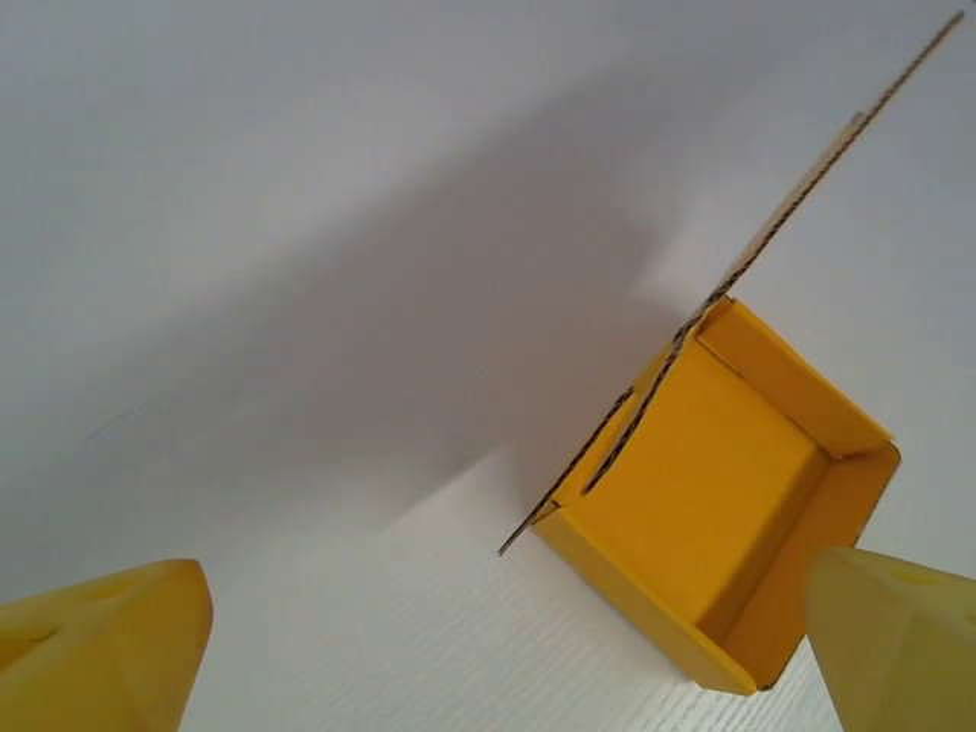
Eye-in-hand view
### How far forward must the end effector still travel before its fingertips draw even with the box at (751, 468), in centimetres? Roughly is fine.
about 19 centimetres

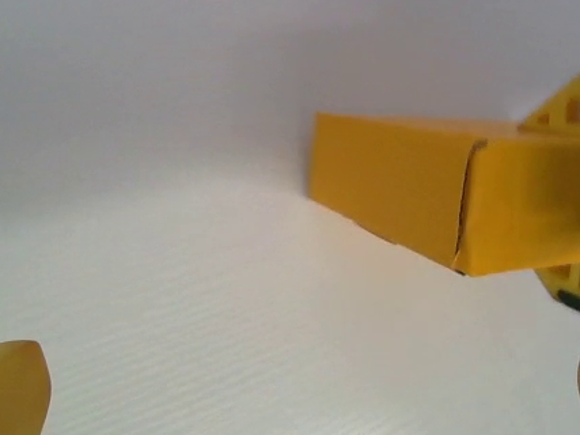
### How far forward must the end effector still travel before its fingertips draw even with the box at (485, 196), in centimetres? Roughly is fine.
about 6 centimetres

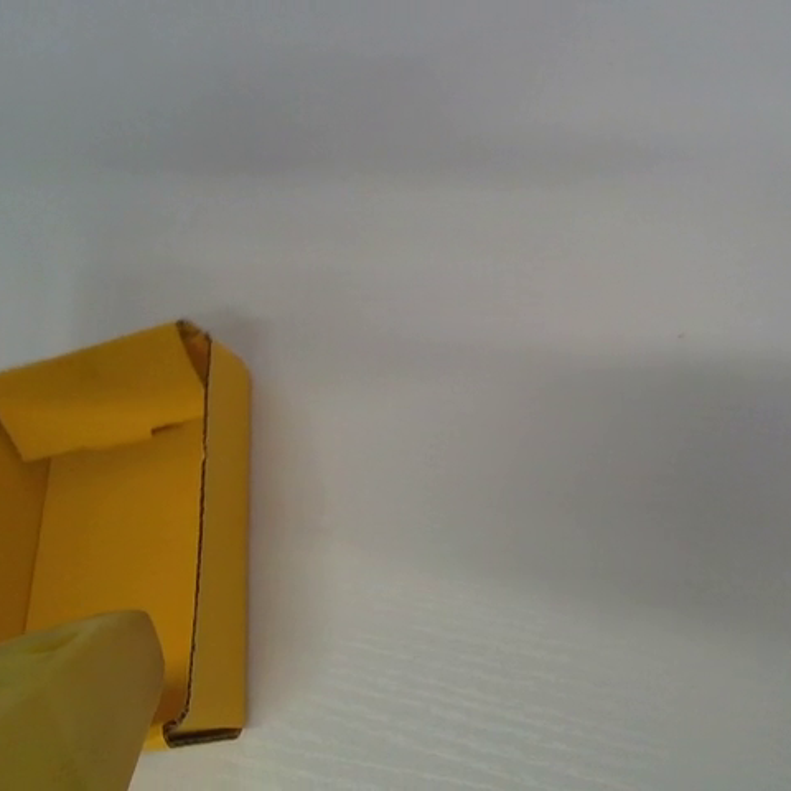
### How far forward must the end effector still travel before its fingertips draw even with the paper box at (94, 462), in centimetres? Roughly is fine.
about 17 centimetres

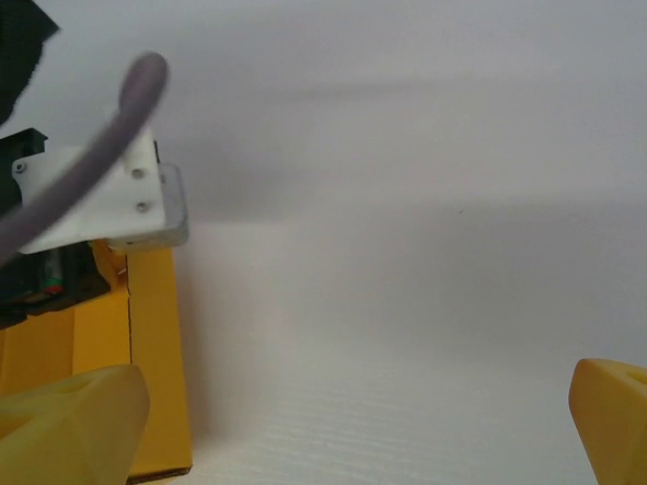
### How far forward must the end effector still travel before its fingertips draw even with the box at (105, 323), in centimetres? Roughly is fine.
about 16 centimetres

